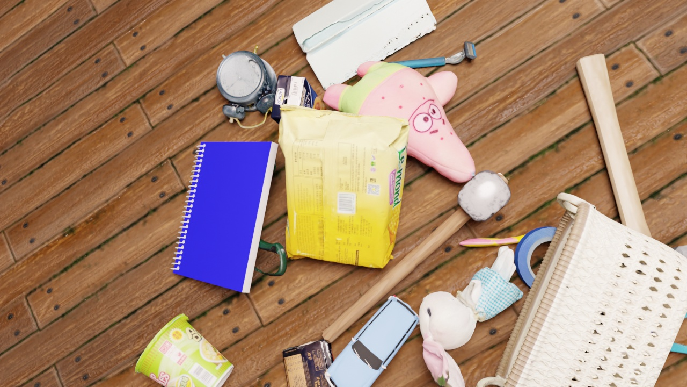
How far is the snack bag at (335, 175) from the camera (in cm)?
64.1
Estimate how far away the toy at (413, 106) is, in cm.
68.6
